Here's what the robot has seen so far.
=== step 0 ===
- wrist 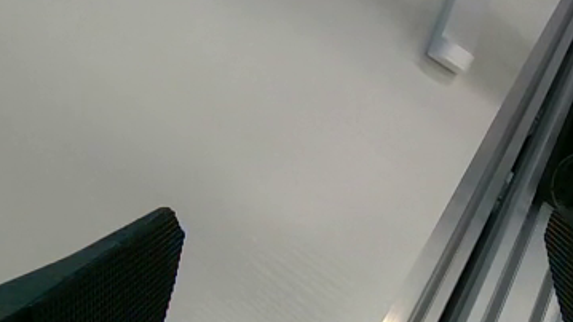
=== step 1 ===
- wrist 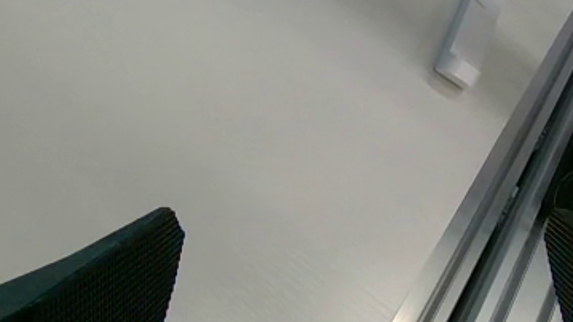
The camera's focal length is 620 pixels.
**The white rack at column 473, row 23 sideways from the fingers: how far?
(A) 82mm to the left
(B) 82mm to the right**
B

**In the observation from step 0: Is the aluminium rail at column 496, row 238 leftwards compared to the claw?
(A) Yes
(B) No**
B

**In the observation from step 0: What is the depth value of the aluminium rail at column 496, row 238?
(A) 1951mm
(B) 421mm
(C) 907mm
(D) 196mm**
B

